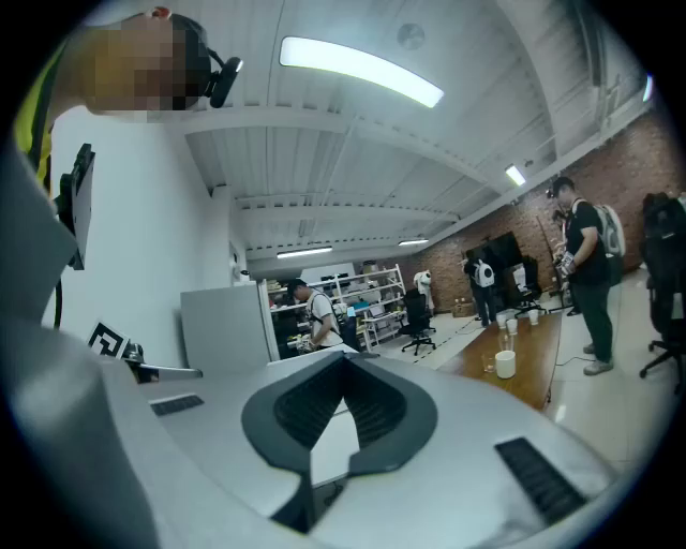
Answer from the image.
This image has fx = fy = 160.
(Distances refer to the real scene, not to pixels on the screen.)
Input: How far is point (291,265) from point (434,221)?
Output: 4.1 m
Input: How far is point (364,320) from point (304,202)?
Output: 2.7 m
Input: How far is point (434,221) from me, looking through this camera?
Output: 4.1 m
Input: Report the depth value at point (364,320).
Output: 3.6 m
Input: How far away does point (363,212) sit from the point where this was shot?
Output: 2.9 m
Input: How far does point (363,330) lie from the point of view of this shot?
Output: 2.8 m
